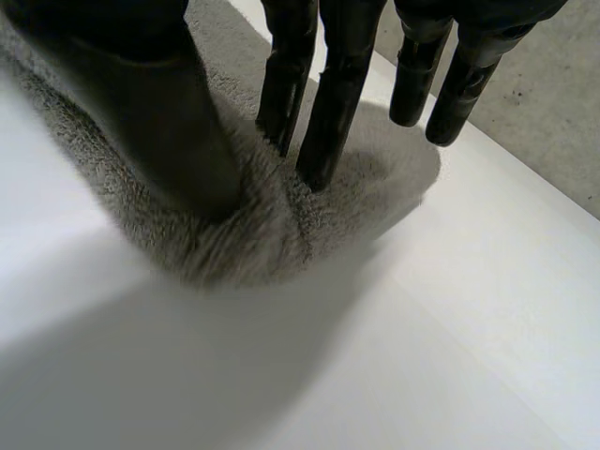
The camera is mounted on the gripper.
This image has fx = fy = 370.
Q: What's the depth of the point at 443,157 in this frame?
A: 465 mm.
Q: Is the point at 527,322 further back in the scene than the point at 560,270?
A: Nope.
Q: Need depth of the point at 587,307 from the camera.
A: 369 mm.
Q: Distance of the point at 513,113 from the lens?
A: 605 mm.
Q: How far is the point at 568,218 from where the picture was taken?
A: 513 mm.
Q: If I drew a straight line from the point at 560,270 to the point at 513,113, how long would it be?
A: 319 mm.
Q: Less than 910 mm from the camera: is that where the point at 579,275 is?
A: Yep.
